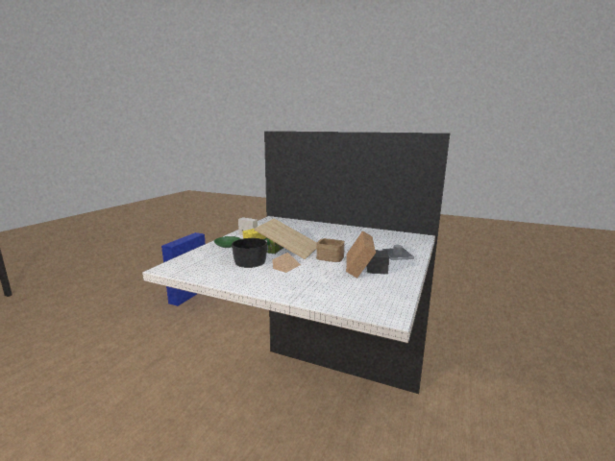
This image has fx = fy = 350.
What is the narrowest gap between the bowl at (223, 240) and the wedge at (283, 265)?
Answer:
22.8 centimeters.
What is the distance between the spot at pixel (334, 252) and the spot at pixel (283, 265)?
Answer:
17.7 centimeters.
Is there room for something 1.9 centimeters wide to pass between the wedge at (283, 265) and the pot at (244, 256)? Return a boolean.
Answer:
True
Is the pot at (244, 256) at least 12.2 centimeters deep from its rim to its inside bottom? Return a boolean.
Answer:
False
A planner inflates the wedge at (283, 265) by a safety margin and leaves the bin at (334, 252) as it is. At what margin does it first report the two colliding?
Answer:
7.3 centimeters.
